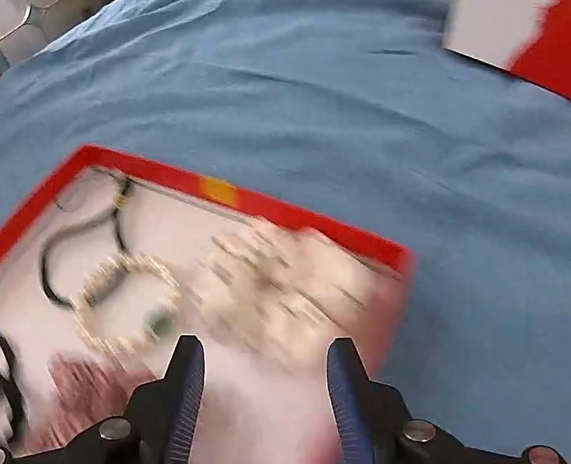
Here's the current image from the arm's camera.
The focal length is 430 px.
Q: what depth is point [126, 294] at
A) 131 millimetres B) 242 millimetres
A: B
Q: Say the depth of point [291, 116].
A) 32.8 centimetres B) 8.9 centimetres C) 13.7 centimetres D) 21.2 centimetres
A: A
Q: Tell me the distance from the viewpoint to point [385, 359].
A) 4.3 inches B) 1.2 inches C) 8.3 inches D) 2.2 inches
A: C
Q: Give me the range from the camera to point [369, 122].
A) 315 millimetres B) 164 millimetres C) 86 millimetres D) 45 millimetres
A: A
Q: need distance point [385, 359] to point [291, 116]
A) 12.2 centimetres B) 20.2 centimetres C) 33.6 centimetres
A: B
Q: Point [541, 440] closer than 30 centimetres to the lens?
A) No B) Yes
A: B
